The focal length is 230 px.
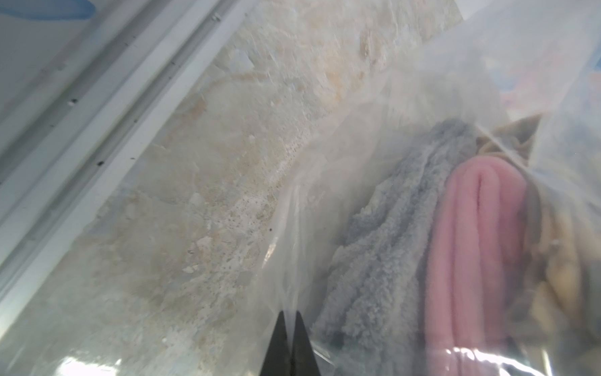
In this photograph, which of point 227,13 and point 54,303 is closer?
point 54,303

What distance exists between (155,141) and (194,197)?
0.114 feet

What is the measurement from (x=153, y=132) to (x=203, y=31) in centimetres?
7.0

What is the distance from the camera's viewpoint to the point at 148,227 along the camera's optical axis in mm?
116

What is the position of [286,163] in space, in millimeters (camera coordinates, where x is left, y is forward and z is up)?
(11, 159, 16)

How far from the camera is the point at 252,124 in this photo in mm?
147

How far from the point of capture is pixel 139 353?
0.112 m

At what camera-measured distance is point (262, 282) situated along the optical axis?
0.147 metres

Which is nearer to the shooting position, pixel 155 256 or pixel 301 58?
pixel 155 256

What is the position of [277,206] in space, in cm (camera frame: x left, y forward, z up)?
(1.6, 15.4, -1.2)

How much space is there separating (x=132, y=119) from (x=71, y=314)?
95mm

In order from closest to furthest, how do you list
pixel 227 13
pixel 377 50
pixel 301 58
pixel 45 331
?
pixel 45 331
pixel 227 13
pixel 301 58
pixel 377 50

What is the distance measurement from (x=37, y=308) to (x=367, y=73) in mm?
251

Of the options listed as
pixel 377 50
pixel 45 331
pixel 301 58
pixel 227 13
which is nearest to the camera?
pixel 45 331

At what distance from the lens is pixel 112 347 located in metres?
0.106

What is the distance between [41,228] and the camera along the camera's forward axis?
10.3 centimetres

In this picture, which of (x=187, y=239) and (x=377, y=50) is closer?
(x=187, y=239)

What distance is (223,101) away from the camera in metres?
0.138

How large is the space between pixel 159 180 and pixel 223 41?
0.291ft

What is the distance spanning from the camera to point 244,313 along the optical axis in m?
0.140

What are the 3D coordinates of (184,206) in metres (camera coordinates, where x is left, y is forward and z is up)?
(0.066, 0.125, -0.010)

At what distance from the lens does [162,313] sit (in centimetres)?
11.7
